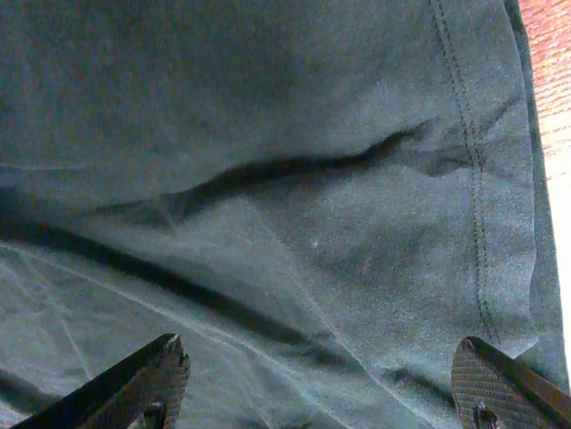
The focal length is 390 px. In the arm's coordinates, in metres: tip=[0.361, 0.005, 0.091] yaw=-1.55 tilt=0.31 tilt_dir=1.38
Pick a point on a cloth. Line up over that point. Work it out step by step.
Cloth: at (244, 171)
Where the gripper would land: (380, 220)
Offset right in the picture ~ -0.070 m
Offset up in the picture ~ 0.017 m
Picture right, in the arm's axes = (cos(yaw), sin(yaw)) = (cos(-1.55), sin(-1.55)) = (0.021, -1.000)
Picture up, in the arm's axes = (-sin(yaw), cos(yaw)) = (1.000, 0.021)
Move = offset right * picture right + offset up * picture up = -0.070 * (0.021, -1.000) + 0.017 * (1.000, 0.021) = (0.016, 0.070) m
Target = tip + move = (0.361, 0.005) + (0.016, 0.070) = (0.377, 0.075) m
Length of the move = sqrt(0.016**2 + 0.070**2) = 0.072 m
Lined up before the move (within 0.02 m)? 0.072 >= 0.02, so no
